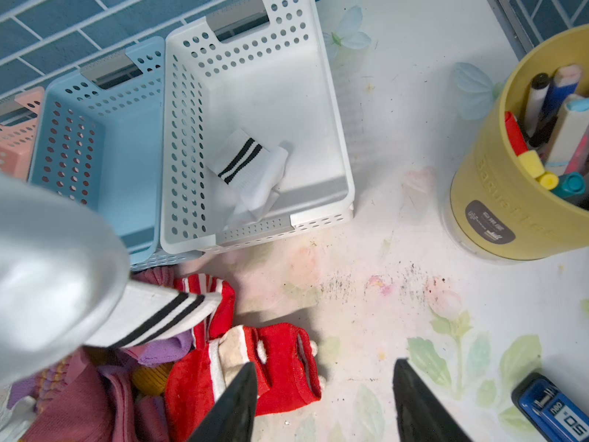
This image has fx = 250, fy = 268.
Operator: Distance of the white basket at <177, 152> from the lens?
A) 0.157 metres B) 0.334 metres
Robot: B
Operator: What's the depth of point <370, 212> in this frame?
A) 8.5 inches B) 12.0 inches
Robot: B
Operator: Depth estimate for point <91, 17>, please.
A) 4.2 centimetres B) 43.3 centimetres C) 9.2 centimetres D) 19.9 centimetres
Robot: B
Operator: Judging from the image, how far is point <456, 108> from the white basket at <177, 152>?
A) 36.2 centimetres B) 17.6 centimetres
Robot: A
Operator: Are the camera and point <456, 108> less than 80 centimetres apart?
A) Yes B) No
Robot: A
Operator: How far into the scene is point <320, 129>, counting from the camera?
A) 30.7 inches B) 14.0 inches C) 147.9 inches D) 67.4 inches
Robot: B
